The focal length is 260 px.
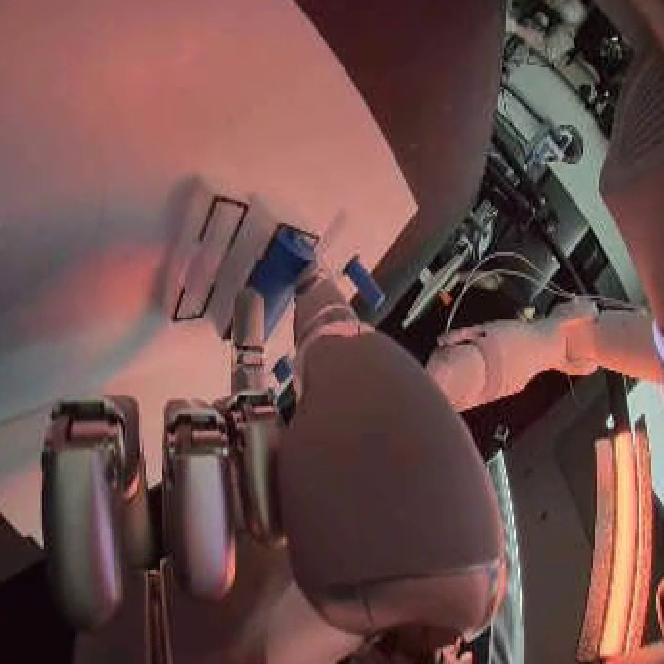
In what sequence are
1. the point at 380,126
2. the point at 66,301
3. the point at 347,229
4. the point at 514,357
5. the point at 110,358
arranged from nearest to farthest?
the point at 66,301
the point at 110,358
the point at 380,126
the point at 347,229
the point at 514,357

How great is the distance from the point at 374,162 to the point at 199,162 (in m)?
0.132

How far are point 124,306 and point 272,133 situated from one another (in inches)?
3.61

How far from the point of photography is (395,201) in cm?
25.1

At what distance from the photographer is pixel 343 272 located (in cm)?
25.2

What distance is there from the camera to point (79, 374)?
0.087 meters

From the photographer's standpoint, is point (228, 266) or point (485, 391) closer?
point (228, 266)

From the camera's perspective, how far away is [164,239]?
0.093 m

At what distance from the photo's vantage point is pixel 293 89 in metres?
0.095

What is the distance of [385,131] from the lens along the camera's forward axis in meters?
0.163

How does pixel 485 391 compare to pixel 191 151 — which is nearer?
pixel 191 151

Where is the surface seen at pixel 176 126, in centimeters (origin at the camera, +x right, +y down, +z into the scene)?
(-5.0, -5.9, 6.9)

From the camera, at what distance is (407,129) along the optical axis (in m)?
0.179

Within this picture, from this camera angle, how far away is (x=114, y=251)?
7.6 cm

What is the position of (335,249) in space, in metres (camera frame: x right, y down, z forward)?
(0.004, -0.057, 0.221)

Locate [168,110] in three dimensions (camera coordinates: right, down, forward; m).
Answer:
(-0.050, -0.061, 0.064)

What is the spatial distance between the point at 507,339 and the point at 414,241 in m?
0.218

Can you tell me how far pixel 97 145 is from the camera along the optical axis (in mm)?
51

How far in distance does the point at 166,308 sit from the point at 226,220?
0.174ft

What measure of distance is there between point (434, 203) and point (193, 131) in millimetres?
359

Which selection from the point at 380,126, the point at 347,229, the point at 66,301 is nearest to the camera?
the point at 66,301

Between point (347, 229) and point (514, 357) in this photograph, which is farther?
point (514, 357)
